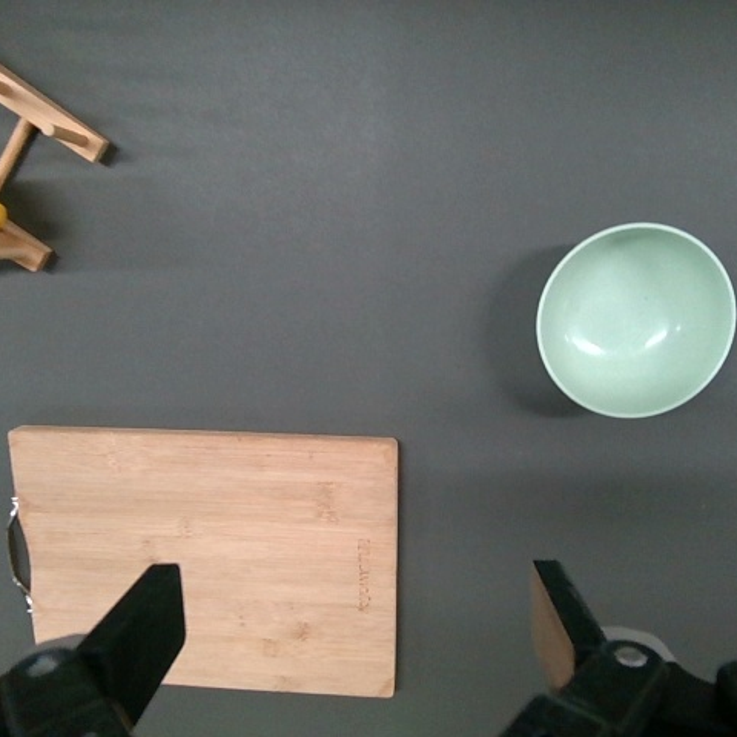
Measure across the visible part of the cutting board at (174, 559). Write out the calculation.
Real size ≈ 32.6 cm
Edges: (30, 554), (395, 568)
Size in pixels = √((395 − 30)² + (568 − 554)²) = 365 px
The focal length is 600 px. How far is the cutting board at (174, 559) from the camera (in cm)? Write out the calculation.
Distance = focal length × real size ÷ size in pixels = 600 × 32.6 ÷ 365 = 53.6 cm
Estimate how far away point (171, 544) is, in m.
0.514
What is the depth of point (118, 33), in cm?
44.6
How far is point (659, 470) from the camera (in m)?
0.484
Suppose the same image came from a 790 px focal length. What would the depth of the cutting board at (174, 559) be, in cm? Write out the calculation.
Distance = focal length × real size ÷ size in pixels = 790 × 32.6 ÷ 365 = 70.6 cm
